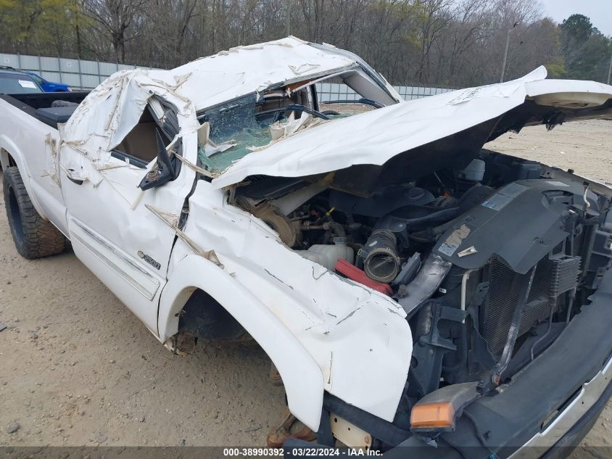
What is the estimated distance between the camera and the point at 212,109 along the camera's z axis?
10.1 ft

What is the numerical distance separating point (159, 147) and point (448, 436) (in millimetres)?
1902

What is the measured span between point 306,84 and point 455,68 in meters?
46.5

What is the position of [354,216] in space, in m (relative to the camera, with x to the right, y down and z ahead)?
(0.29, -0.08, 2.69)

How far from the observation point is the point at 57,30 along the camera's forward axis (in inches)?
1151

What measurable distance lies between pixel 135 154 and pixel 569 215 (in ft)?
10.7

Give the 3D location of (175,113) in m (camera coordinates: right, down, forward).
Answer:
(-0.85, -0.76, 2.98)

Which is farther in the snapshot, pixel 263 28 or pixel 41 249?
pixel 263 28

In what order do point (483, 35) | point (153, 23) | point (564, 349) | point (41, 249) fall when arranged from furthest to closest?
point (483, 35), point (153, 23), point (41, 249), point (564, 349)

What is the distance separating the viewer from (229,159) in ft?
8.98

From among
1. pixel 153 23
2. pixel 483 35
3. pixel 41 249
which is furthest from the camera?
pixel 483 35

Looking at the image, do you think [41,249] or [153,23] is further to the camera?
[153,23]

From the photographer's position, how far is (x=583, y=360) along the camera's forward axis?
1.94 metres

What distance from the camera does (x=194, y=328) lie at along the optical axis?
2483mm

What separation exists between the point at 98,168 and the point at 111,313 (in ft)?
4.22

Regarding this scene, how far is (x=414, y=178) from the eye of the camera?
8.48 ft

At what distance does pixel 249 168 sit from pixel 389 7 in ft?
146

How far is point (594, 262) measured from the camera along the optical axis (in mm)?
2708

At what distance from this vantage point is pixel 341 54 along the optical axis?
409 cm

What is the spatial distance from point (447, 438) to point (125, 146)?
317 cm

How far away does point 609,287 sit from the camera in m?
2.50

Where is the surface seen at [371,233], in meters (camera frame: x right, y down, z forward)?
(0.35, 0.02, 2.44)

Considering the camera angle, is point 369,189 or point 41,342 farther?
point 41,342
